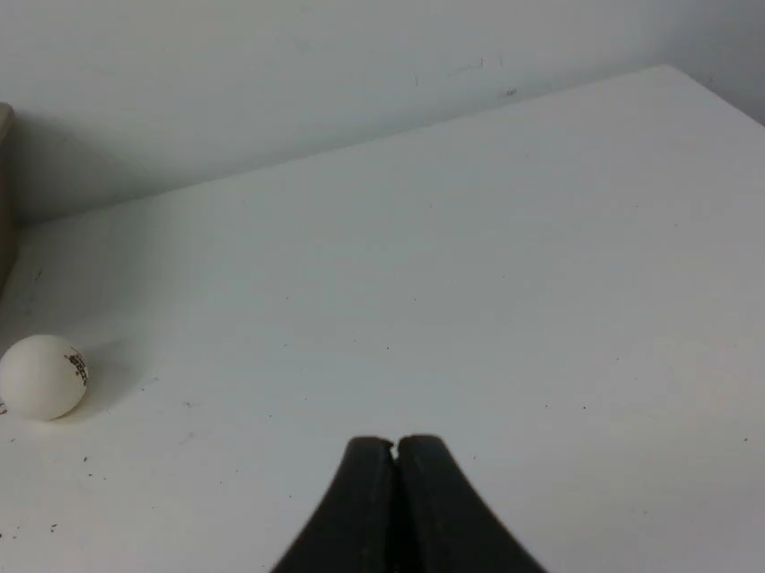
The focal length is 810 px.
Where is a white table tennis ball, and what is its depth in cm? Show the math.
Location: (41, 372)
Endpoints: (42, 334), (42, 420)
Span in pixels = 420 - 334 = 86 px
True span ~ 4.0 cm
Distance from the camera = focal length * true span / span in pixels = 810 * 4.0 / 86 = 37.7 cm
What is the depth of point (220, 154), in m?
0.582
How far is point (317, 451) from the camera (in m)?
0.343
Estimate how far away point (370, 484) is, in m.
0.099
